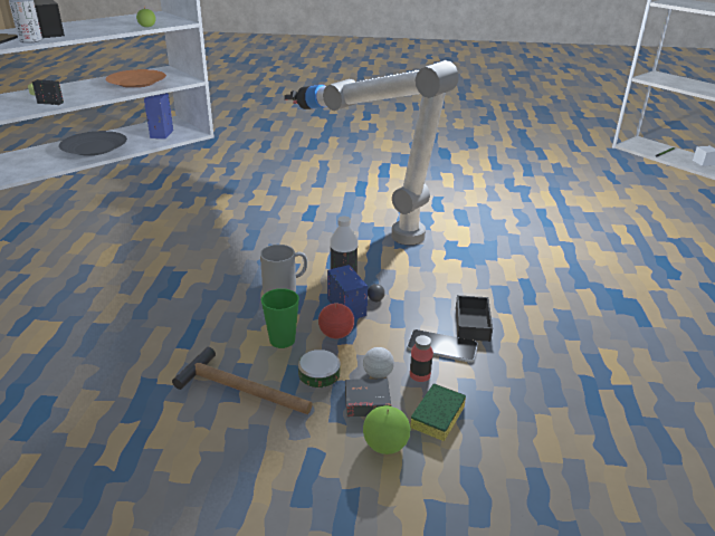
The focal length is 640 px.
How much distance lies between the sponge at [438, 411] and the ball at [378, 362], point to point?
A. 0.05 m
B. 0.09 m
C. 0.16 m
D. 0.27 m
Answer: C
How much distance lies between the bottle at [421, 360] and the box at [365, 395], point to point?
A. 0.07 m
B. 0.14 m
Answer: B
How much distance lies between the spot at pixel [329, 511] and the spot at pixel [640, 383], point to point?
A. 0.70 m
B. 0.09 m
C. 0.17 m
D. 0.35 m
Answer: A
